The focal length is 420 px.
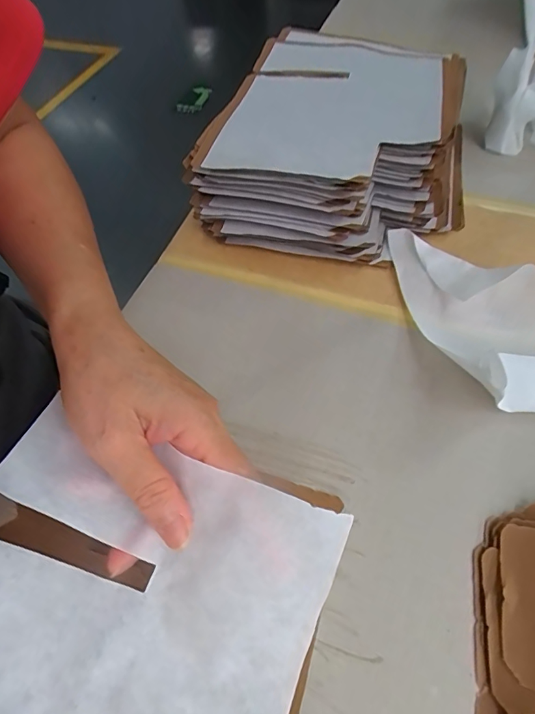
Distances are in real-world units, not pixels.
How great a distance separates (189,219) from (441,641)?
36.1 centimetres

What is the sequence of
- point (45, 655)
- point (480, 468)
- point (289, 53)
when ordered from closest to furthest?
1. point (45, 655)
2. point (480, 468)
3. point (289, 53)

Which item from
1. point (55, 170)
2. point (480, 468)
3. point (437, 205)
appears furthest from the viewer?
point (437, 205)

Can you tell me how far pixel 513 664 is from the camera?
0.21 metres

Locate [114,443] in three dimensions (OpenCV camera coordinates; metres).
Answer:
(-0.071, 0.040, 0.198)

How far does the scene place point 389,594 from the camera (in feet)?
0.77

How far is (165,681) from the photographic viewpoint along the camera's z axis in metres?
0.20

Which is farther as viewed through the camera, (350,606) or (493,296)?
(493,296)

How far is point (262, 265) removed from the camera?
37.2 cm

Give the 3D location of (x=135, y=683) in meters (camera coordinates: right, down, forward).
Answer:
(-0.061, 0.151, 0.195)

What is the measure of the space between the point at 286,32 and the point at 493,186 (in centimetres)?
28.2

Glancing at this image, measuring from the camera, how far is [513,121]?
0.42 metres

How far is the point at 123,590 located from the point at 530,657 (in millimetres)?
201

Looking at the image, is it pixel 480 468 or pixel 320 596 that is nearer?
pixel 320 596

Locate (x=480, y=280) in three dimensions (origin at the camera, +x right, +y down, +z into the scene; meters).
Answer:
(0.170, -0.062, 0.338)

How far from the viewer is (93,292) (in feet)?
0.78

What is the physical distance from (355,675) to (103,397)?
0.618 ft

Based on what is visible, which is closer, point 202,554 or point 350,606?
point 202,554

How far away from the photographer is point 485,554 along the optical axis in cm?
23.9

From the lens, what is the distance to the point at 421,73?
1.276 ft

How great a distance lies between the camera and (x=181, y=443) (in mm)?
207

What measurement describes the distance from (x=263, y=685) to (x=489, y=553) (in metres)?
0.14
